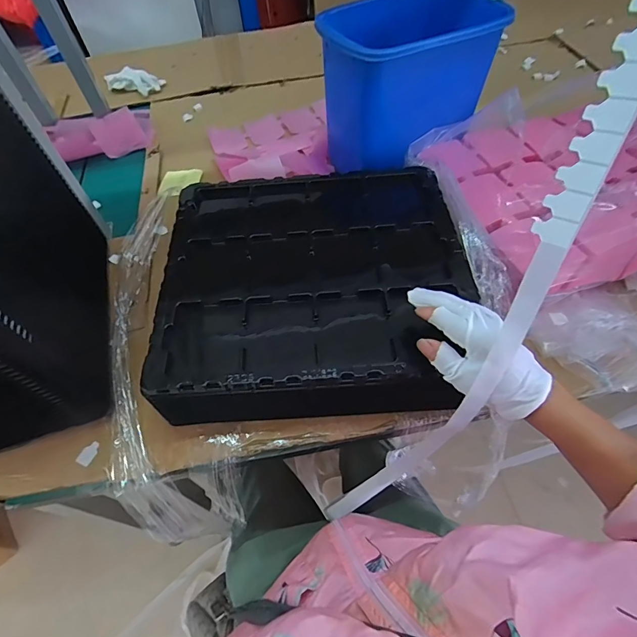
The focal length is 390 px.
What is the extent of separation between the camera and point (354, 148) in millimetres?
642

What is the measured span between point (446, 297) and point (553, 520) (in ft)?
3.414

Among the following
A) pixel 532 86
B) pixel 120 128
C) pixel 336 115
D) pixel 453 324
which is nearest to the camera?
pixel 453 324

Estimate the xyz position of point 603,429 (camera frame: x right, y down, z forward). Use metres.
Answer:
(0.243, 0.095, 0.344)

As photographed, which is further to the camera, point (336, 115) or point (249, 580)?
point (336, 115)

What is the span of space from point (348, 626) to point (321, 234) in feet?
1.360

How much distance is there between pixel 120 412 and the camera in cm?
46.4

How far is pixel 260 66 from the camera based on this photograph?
103.4 cm

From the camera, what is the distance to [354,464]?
71.2 cm

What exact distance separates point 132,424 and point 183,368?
0.115 metres

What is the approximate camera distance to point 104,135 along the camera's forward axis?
797 millimetres

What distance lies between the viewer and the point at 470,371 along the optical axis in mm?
349

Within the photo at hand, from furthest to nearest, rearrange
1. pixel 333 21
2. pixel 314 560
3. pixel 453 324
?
pixel 333 21
pixel 314 560
pixel 453 324

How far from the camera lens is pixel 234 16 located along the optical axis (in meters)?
2.210

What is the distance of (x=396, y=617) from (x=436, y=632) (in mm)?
36

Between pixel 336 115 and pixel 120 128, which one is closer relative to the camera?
pixel 336 115

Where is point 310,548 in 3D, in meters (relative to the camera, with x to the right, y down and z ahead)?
(-0.011, 0.273, 0.460)

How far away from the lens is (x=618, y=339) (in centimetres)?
47.5

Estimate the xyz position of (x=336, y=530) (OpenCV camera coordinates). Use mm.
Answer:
(20, 251, 462)

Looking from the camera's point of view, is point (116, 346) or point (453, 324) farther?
point (116, 346)

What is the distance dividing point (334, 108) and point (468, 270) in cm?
35.5

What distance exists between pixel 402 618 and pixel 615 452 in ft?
0.722

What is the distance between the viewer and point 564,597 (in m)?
0.219
